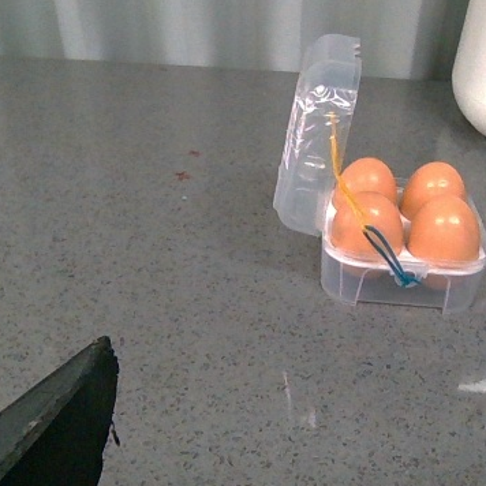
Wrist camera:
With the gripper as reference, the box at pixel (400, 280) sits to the right.
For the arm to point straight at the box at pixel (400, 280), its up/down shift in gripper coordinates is 10.1cm down.
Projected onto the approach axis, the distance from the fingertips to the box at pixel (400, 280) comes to 17.6cm.
